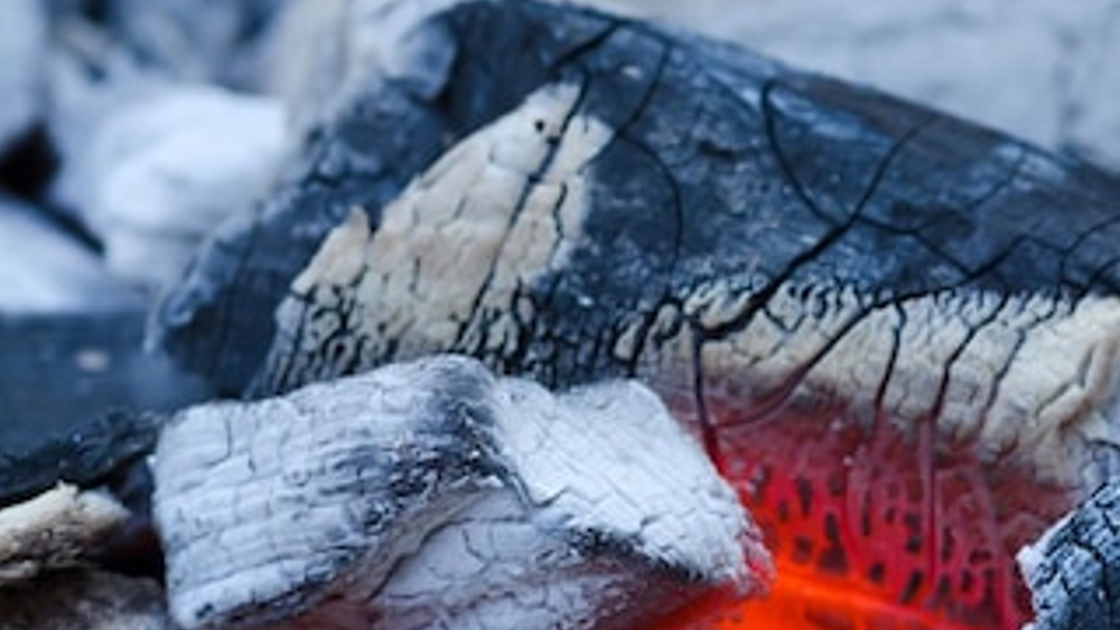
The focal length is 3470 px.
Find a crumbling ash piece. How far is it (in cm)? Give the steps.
Pixel: (449, 540)
Edge pixels: (155, 519), (764, 554)
Size in the image = √((764 − 155)² + (554 − 519)²) = 610 px
Real size ≈ 5.9 cm
Depth = focal length × real size ÷ size in the image = 3470 × 5.9 ÷ 610 = 33.6 cm
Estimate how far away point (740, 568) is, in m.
0.342
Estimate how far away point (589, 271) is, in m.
0.356
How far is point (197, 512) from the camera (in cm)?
34.0
